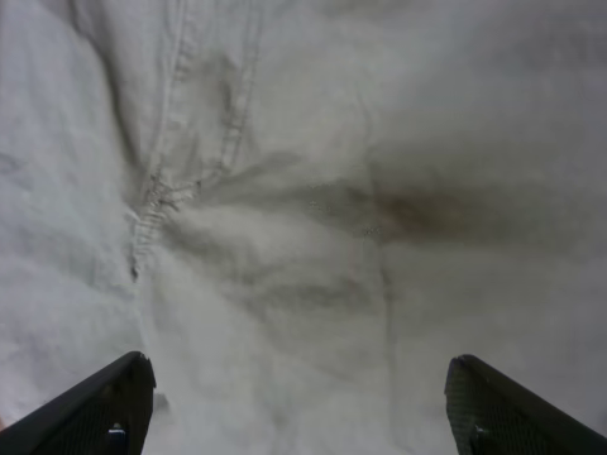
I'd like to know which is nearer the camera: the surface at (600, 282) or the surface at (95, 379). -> the surface at (95, 379)
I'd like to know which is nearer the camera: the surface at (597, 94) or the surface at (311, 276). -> the surface at (597, 94)
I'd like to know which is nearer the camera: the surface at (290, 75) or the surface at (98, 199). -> the surface at (290, 75)
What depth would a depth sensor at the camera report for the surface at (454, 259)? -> 21.4 centimeters
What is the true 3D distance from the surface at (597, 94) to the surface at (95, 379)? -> 21.4 centimeters
